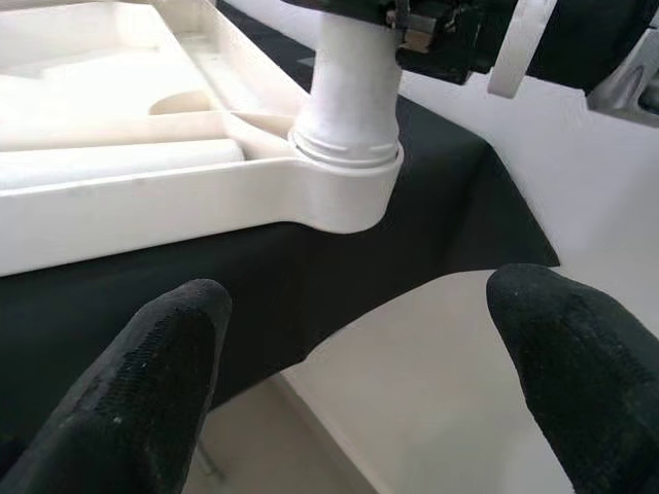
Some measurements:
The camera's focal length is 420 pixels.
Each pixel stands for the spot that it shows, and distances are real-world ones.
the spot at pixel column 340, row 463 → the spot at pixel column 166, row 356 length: 90.8 centimeters
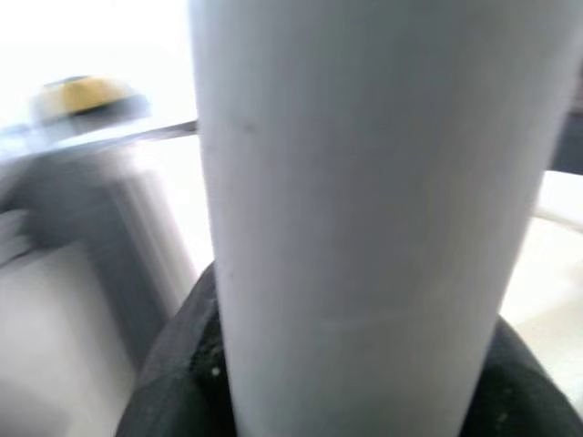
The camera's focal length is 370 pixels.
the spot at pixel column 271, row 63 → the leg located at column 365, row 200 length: 1.9 centimeters
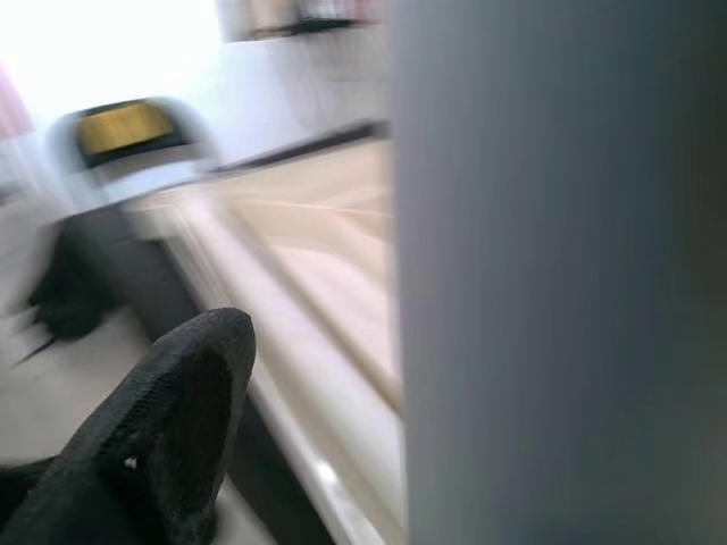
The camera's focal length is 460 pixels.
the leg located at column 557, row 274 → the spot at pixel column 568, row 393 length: 1.6 centimeters
